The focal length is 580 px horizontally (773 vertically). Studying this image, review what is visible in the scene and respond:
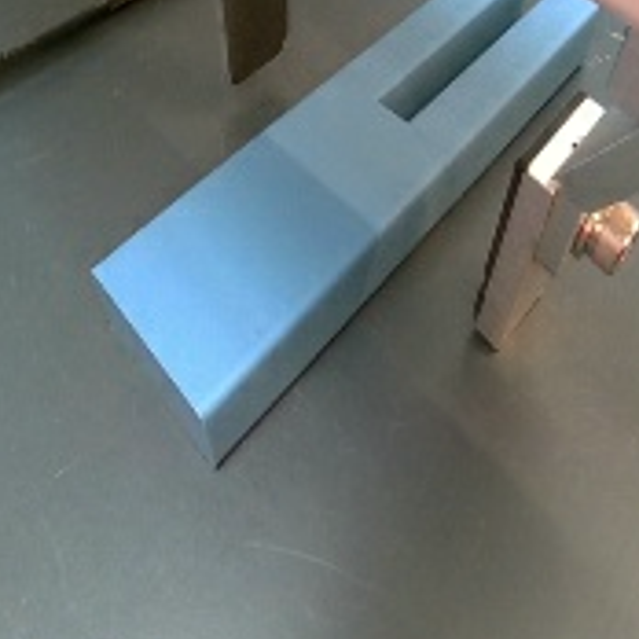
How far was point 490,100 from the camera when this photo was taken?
146 mm

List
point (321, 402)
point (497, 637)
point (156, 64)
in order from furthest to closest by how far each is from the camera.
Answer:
point (156, 64) > point (321, 402) > point (497, 637)

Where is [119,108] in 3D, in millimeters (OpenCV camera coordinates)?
(-60, -48, 172)

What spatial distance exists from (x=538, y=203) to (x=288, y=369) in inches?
2.15

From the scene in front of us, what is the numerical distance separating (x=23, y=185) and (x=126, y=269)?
0.188ft

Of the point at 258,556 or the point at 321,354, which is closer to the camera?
the point at 258,556

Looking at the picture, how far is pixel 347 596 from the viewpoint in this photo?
0.104 meters

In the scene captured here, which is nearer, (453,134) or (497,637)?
(497,637)

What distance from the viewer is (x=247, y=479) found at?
0.115m

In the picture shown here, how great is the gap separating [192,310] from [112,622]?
45 mm

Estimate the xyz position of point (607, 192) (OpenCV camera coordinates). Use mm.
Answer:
(50, -16, 98)

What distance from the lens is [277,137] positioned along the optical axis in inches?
5.54

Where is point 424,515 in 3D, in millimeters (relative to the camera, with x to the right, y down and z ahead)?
(20, 28, 111)

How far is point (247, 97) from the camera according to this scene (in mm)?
173

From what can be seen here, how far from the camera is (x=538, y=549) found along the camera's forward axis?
10.8 centimetres

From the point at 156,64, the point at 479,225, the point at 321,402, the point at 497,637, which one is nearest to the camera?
the point at 497,637

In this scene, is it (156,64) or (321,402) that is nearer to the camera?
(321,402)

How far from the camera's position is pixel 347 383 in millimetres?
125

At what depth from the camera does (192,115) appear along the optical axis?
0.170 metres

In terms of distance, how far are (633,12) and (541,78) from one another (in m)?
0.103

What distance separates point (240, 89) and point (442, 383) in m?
0.096

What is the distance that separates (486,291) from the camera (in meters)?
0.125

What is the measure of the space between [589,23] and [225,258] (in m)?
0.125
